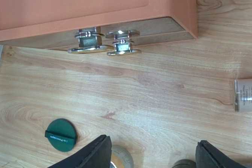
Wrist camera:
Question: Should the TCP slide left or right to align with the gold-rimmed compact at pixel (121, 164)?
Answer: left

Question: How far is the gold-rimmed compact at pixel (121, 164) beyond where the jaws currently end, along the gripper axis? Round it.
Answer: around 7 centimetres

